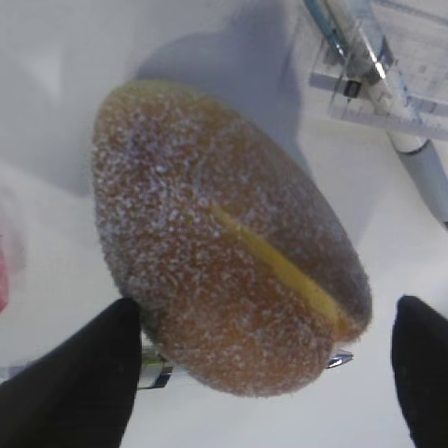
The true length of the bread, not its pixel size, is 0.092 meters.
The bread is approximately 0.053 meters in width.
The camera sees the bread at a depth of 0.103 meters.
